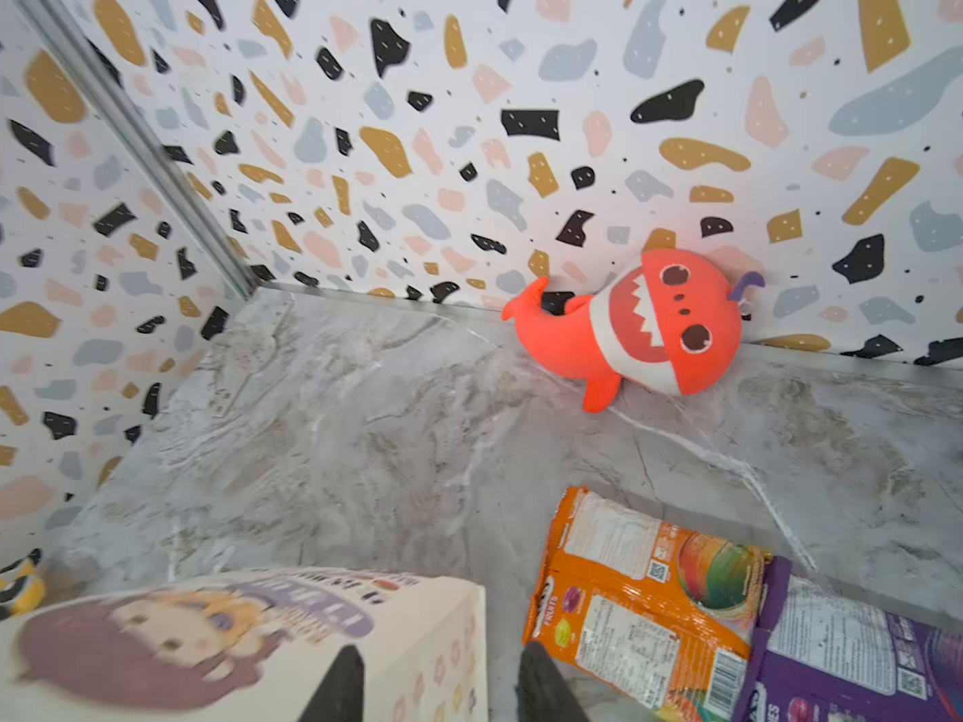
> Switching this landscape shot to portrait by rotating it 90 degrees to the right, is the glossy orange-yellow plastic snack packet at x=644, y=611 above or below the purple packet at x=903, y=720? Answer in JSON.
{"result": "above"}
> Does nudging the purple packet at x=903, y=720 on its left side, as the camera sees it, move it farther or closer, relative to the glossy orange-yellow plastic snack packet at x=644, y=611? Answer in JSON.
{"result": "farther"}
> If the screen darkens row by row starting at the bottom, which of the purple packet at x=903, y=720 or the glossy orange-yellow plastic snack packet at x=644, y=611 goes dark first? Answer in JSON.
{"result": "the purple packet"}
